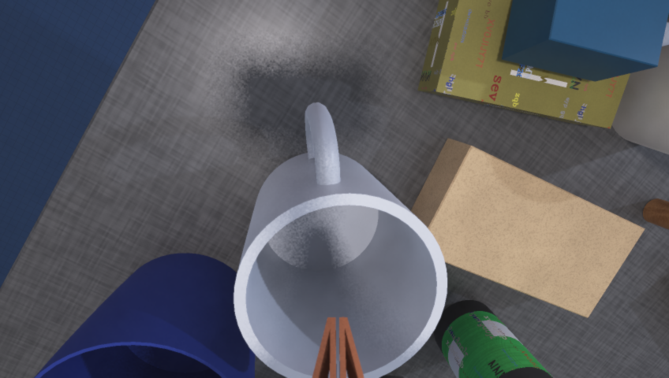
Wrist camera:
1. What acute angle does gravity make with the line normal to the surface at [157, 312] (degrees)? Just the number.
88
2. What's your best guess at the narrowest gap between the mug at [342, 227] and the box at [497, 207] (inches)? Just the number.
0.5
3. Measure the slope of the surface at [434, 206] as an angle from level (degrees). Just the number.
89
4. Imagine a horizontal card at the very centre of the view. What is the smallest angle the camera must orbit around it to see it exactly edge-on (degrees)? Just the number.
73
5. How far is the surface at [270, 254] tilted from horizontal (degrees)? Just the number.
89
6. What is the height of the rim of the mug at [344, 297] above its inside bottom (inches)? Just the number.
3.8
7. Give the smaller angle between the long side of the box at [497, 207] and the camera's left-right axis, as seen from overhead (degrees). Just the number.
25
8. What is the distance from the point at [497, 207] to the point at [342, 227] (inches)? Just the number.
3.7
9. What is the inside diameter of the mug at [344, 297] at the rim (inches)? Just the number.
3.1
